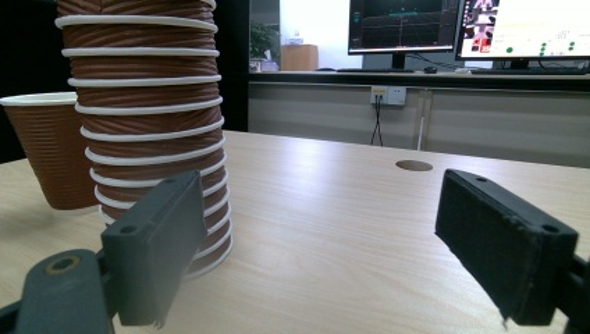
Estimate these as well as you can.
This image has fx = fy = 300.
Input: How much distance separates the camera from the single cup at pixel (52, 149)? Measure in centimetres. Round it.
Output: 26 centimetres
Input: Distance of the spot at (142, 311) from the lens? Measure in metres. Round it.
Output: 0.07 metres
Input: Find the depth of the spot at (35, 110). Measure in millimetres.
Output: 246 millimetres
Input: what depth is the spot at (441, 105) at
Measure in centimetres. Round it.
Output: 141 centimetres
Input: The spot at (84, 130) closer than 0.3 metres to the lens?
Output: yes
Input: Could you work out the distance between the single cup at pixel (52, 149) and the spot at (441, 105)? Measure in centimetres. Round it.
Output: 148 centimetres
